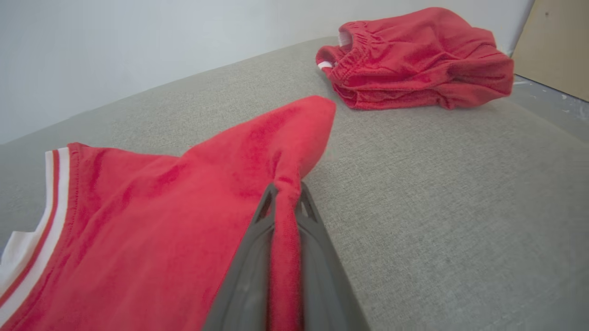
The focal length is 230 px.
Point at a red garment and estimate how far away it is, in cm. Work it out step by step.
Location: (412, 60)
Endpoints: (315, 59), (509, 57)
Size in the image = √((509 - 315)² + (59 - 57)²) = 194 px
Physical size ≈ 18.9 cm
Distance from the camera = focal length × physical size / size in the image = 230 × 18.9 / 194 = 22.4 cm
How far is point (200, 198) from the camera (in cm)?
14.9
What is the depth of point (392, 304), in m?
0.118
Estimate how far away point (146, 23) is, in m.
0.468
